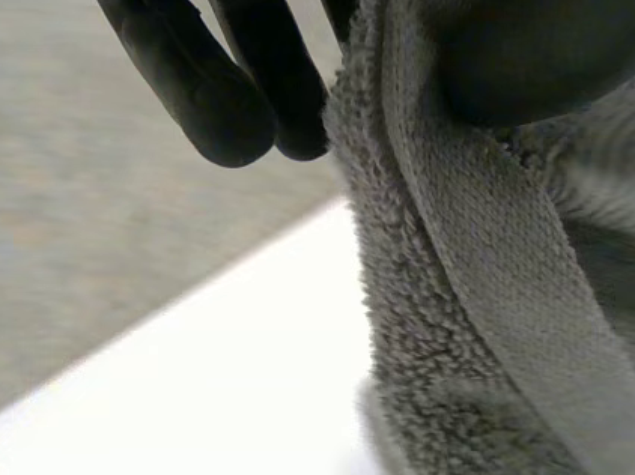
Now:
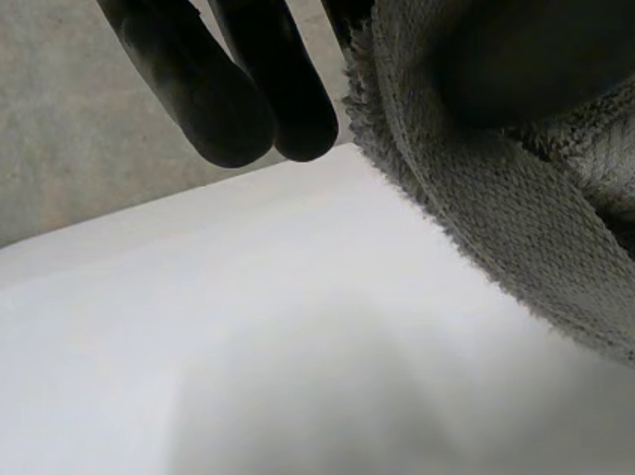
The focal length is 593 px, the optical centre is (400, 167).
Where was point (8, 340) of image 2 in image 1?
out of view
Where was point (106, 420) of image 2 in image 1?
out of view
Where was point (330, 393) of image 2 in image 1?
out of view
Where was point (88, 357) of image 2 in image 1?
out of view
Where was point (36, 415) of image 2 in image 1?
out of view
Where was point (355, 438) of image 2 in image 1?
out of view
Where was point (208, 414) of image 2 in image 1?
out of view
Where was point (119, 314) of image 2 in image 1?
out of view
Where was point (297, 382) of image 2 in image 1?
out of view
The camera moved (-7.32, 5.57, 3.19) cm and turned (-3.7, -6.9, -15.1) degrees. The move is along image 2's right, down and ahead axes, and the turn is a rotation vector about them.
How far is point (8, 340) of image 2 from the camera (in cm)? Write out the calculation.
In image 1: out of view, so can't triangulate
Depth by eye ~ 37.5 cm
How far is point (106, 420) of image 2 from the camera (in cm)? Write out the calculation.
In image 1: out of view, so can't triangulate
Depth by eye ~ 26.5 cm
